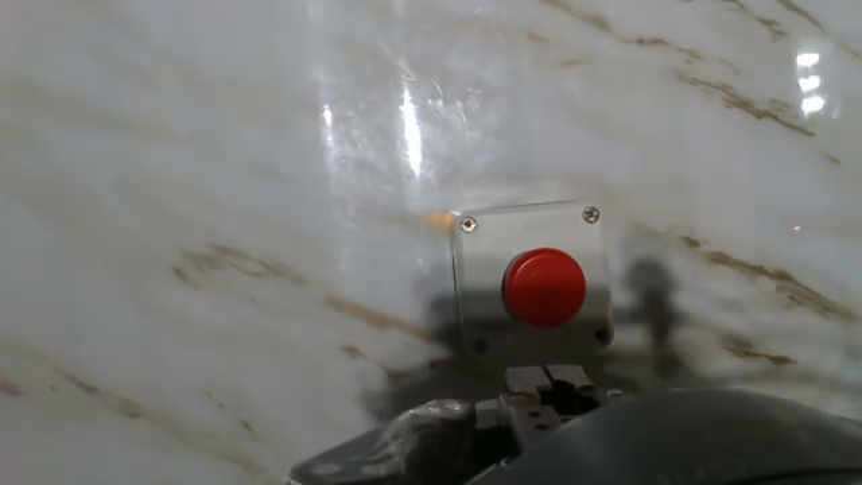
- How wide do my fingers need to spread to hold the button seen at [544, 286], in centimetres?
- Around 3.6 cm
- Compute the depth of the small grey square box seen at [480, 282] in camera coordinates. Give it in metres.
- Around 0.290 m
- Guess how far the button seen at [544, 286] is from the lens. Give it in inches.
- Around 10.4 in
